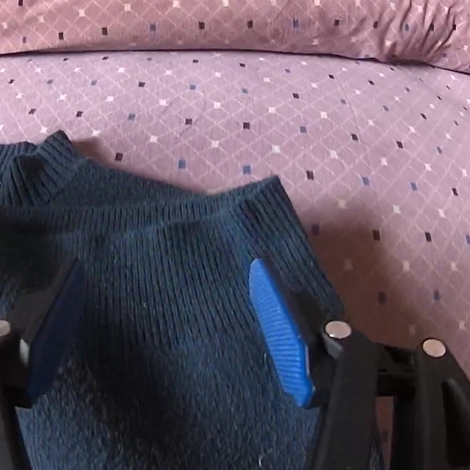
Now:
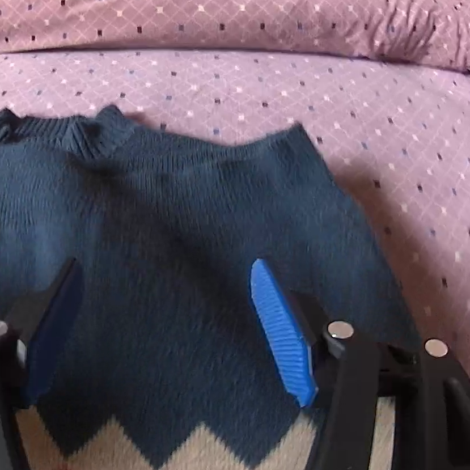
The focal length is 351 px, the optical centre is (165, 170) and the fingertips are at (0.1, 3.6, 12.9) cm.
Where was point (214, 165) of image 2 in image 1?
[160, 229]
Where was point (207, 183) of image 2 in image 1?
[150, 253]
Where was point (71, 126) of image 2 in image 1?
[11, 160]
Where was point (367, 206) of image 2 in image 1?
[360, 267]
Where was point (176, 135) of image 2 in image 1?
[127, 173]
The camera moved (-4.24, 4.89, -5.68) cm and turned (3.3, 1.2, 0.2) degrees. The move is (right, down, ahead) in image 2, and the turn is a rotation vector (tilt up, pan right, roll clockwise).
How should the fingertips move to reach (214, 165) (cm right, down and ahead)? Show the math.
Match in image 1: (160, 229)
Lens distortion: small
With the camera's turn undone = (160, 229) rotated by (-3.3, -1.2, -0.2) degrees = (153, 250)
Disparity in y = 250 - 165 = 85 px
Pixels from centre = 250 - 170 = 80 px
Depth = (focal length * move down - pixels from centre * move ahead) / disparity = (351 * 4.89 - 80 * (-5.68)) / 85 = (1716.39 - (-454.4)) / 85 = 2170.79 / 85 = 25.5 cm
Right of the camera = (x - centre x) * depth / focal length = (214 - 165) * 25.5 / 351 = 3.6 cm
Down from the camera = (y - centre y) * depth / focal length = (165 - 170) * 25.5 / 351 = -0.4 cm
From the fingertips = (right, down, depth) - fingertips = (3.6, -0.4, 25.5) - (0.1, 3.6, 12.9) = (3.5, -4.0, 12.6) cm
Between the fingers? no
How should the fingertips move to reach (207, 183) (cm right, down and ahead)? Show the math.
Match in image 1: (150, 253)
Lens distortion: small
With the camera's turn undone = (150, 253) rotated by (-3.3, -1.2, -0.2) degrees = (143, 275)
Disparity in y = 275 - 183 = 92 px
Pixels from centre = 275 - 170 = 105 px
Depth = (focal length * move down - pixels from centre * move ahead) / disparity = (351 * 4.89 - 105 * (-5.68)) / 92 = (1716.39 - (-596.4)) / 92 = 2312.79 / 92 = 25.1 cm
Right of the camera = (x - centre x) * depth / focal length = (207 - 165) * 25.1 / 351 = 3.0 cm
Down from the camera = (y - centre y) * depth / focal length = (183 - 170) * 25.1 / 351 = 0.9 cm
From the fingertips = (right, down, depth) - fingertips = (3.0, 0.9, 25.1) - (0.1, 3.6, 12.9) = (2.9, -2.7, 12.2) cm
Between the fingers? no
